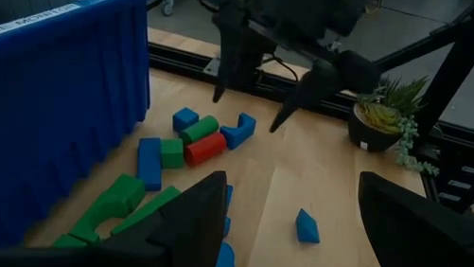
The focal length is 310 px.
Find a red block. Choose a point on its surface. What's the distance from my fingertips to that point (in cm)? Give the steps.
Where the fingertips would meet: at (296, 187), depth ≈ 11.0 cm
Red block: at (207, 148), depth ≈ 44.8 cm
Ahead = object depth − fingertip depth = 44.8 − 11.0 = 33.8 cm
Right of the fingertips ≈ -9.8 cm
Down from the fingertips ≈ 0.2 cm
Straight-line distance = √(ahead² + right² + down²) = √(33.8² + (-9.8)² + 0.2²) = 35.2 cm
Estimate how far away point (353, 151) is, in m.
0.549
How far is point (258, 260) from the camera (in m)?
0.354
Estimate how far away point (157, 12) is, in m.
2.826
